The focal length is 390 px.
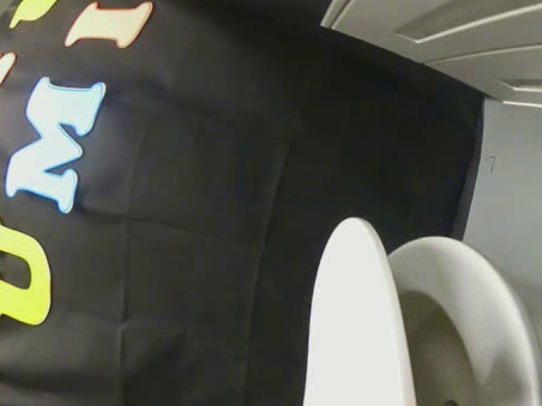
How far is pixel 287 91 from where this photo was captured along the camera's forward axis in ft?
3.422

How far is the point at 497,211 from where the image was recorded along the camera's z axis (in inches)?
31.10

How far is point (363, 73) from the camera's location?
1.061 meters

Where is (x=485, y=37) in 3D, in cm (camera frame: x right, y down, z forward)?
(13.0, -14.0, 22.5)

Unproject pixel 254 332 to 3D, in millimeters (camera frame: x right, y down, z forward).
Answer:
(-66, 391, 1043)

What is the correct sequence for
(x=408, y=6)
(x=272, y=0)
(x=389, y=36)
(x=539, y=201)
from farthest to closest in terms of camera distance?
(x=272, y=0) → (x=539, y=201) → (x=389, y=36) → (x=408, y=6)

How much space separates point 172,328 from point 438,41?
1.004 meters

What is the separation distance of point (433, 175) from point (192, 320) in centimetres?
83.3

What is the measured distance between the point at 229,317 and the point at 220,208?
0.325 metres

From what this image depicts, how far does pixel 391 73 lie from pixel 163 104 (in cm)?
64.7

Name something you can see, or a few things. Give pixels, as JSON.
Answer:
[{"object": "bowl", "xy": [485, 351]}]

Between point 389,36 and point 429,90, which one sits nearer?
point 389,36

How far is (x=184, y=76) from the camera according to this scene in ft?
3.358

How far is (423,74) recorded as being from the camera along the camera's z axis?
3.544 ft

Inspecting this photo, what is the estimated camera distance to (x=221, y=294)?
103.7 centimetres

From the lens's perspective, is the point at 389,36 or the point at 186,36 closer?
the point at 389,36

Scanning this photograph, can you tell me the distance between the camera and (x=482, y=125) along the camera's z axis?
105.3 centimetres

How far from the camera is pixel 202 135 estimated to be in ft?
3.375
